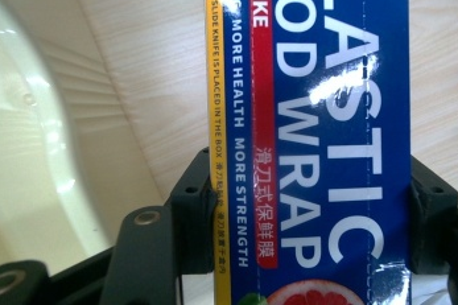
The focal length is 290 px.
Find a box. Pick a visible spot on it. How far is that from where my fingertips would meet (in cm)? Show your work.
Where the fingertips would meet: at (296, 165), depth ≈ 11.4 cm
Box: at (308, 45), depth ≈ 7.8 cm
Forward = object depth − fingertip depth = 7.8 − 11.4 = -3.6 cm
Right of the fingertips ≈ 0.0 cm
Down from the fingertips ≈ -3.5 cm
Distance = √(forward² + right² + down²) = √((-3.6)² + 0.0² + (-3.5)²) = 5.0 cm
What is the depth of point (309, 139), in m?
0.08
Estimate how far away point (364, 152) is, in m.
0.08
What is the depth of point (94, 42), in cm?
23.9
